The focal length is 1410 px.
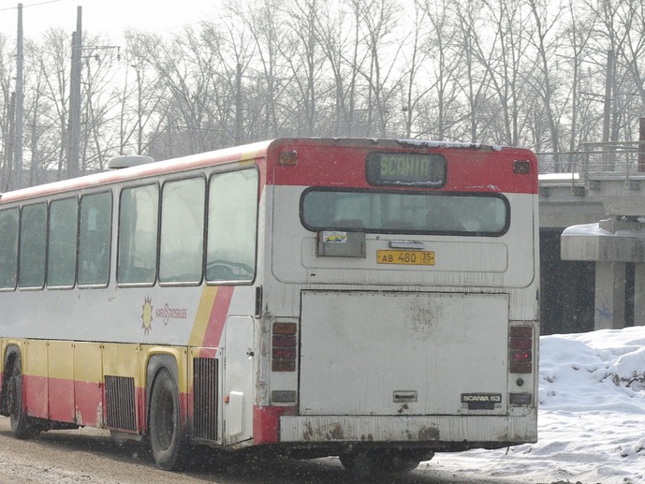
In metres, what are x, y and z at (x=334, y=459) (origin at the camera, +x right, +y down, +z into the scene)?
(0.12, 2.23, 14.48)

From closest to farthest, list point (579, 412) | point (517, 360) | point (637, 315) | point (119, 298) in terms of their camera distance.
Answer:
point (517, 360) < point (119, 298) < point (579, 412) < point (637, 315)

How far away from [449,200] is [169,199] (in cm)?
273

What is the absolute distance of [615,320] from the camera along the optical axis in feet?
128

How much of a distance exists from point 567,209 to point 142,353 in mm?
29755

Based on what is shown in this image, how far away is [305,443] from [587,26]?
68804 mm

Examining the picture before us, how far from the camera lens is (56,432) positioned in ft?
59.6

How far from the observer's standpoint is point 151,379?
13.1m

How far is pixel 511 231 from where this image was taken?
11909 mm

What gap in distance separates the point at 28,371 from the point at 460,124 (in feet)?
204

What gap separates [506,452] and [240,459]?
258cm

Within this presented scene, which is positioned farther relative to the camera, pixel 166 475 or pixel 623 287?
pixel 623 287

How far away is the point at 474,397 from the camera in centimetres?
1157

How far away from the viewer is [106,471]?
41.3 ft

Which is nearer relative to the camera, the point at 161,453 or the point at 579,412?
the point at 161,453

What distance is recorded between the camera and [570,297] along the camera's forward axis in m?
47.5

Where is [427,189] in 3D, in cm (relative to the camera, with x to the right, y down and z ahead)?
(87, -43, 1171)

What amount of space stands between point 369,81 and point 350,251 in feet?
223

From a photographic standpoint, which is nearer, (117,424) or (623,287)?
(117,424)

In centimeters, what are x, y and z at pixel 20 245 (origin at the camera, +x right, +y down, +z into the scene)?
(-364, 4, 1687)

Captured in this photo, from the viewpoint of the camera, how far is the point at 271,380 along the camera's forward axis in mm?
11022

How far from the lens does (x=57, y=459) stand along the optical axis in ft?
45.5

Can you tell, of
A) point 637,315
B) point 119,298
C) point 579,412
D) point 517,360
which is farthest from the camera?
point 637,315
